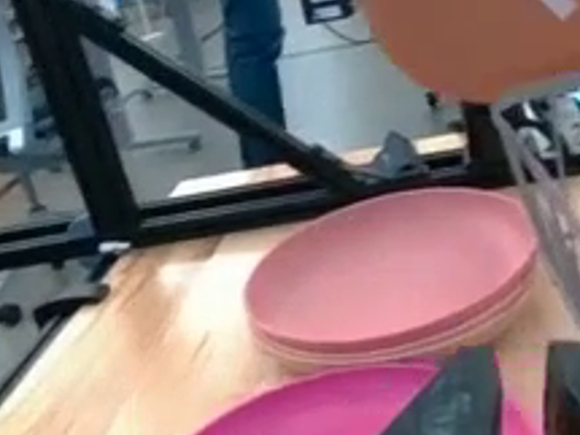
Say the depth of the surface at 71,363.
66.4 centimeters.
Is it more than 38 centimeters from the camera to the surface at 543,44?
Yes.
Which has the lower depth value, the surface at 424,160 or the surface at 360,325?
The surface at 360,325.
Give me the depth of the surface at 578,174.
74.8 centimeters.
how far away is the surface at 211,282 from the camera in this shot
73.6 centimeters.
I'm wondering how far the surface at 543,44 is from the surface at 360,325.
20.8 centimeters.
Say the depth of the surface at 176,217.
85.2 centimeters.
What's the straight distance from the surface at 424,160 over to the surface at 211,282?
23.0 centimeters.
